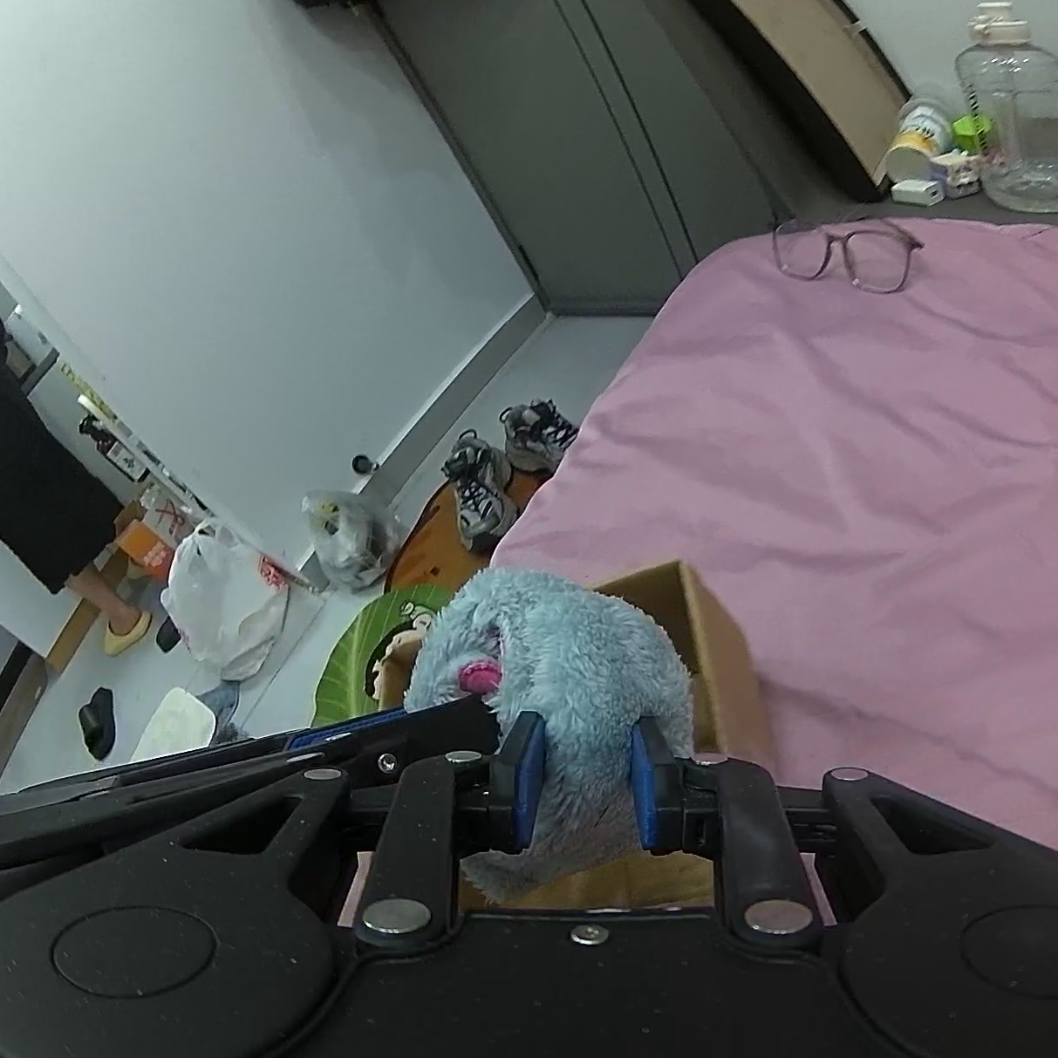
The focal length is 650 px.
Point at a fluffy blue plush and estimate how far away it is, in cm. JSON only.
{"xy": [582, 659], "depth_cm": 14.0}
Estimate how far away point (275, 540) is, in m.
1.284
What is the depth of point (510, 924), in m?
0.057
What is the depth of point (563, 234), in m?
1.390
